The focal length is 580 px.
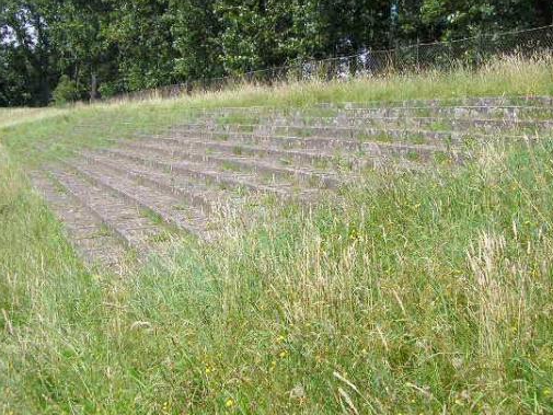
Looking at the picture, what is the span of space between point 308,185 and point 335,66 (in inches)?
410

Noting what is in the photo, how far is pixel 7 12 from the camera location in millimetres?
54697

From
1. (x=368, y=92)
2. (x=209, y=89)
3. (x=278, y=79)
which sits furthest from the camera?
(x=209, y=89)

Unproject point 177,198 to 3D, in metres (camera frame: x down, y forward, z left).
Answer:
(-0.13, 8.43, 1.44)

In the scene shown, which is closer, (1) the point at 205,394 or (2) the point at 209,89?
(1) the point at 205,394

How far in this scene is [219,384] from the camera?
9.37 feet

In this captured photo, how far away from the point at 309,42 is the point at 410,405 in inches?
771

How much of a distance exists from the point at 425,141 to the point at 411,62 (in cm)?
707

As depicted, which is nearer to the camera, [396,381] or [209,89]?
[396,381]

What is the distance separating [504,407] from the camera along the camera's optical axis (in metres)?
2.21

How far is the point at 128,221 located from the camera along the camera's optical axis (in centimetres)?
757

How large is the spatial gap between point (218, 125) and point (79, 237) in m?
7.93

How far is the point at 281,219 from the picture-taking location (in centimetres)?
516

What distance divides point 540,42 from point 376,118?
16.4 feet

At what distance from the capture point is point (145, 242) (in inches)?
246

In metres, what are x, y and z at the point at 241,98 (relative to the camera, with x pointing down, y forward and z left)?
(-3.31, 17.44, 1.06)

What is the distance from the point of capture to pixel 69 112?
34130mm

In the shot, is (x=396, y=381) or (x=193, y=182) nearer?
(x=396, y=381)

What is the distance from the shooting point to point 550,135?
18.6 ft

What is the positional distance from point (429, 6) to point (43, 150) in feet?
44.7

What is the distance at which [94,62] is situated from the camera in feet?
154

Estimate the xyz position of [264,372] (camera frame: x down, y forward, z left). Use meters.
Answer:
(0.80, 2.79, 0.06)

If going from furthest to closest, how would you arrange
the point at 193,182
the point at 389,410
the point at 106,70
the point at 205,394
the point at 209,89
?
the point at 106,70, the point at 209,89, the point at 193,182, the point at 205,394, the point at 389,410
